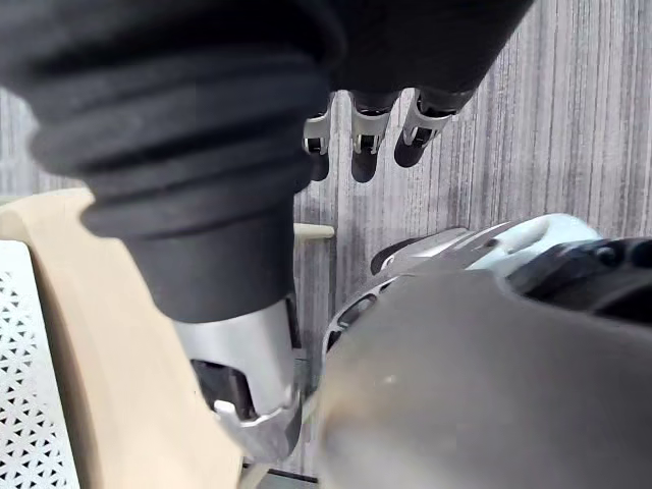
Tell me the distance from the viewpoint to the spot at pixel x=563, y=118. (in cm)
About 50.5 cm.
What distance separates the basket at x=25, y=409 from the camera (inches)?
About 9.4 in.
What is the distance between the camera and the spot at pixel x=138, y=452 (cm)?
About 26.3 cm.
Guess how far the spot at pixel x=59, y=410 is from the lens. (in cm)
About 25.9 cm.
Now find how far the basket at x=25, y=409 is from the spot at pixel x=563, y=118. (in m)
About 0.775 m.
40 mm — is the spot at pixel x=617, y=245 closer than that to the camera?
No.
